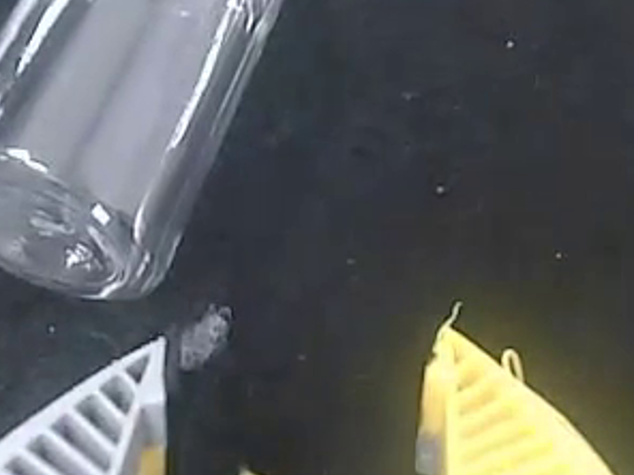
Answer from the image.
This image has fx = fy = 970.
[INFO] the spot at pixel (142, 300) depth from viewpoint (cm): 18.9
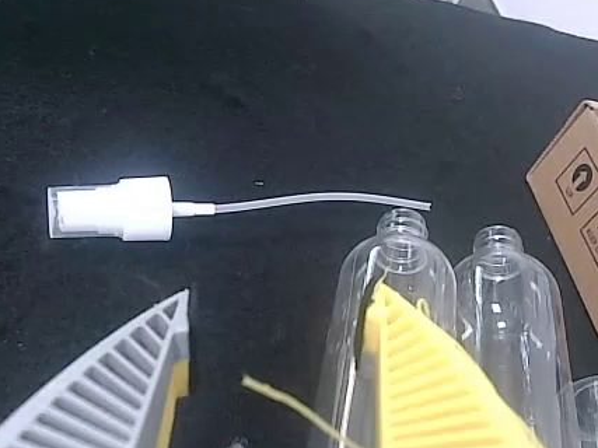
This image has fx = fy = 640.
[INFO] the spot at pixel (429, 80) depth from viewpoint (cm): 36.5
